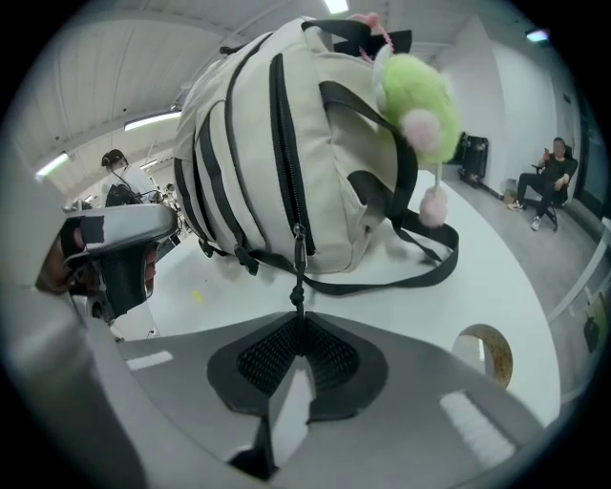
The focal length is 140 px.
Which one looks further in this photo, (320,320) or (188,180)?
(188,180)

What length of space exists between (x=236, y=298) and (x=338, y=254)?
128 mm

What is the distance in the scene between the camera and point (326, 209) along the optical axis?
103 mm

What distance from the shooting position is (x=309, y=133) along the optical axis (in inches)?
3.42

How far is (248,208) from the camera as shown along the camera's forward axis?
116mm

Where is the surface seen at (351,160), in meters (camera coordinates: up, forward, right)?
(0.057, 0.090, 0.034)

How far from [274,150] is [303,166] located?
0.082 ft

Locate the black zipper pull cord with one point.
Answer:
[299, 272]

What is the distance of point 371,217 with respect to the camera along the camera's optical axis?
0.344 feet

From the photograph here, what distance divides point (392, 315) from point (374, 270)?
4.2 centimetres

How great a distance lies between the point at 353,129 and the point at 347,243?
8.6 centimetres

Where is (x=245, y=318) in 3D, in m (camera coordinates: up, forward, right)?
(-0.077, 0.129, -0.058)

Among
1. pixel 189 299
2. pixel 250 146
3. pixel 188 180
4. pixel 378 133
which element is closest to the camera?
pixel 378 133

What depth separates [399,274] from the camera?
0.364ft

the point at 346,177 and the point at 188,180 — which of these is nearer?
the point at 346,177

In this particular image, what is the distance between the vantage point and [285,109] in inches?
3.22

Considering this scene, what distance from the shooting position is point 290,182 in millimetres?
100

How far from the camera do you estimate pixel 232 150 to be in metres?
0.102
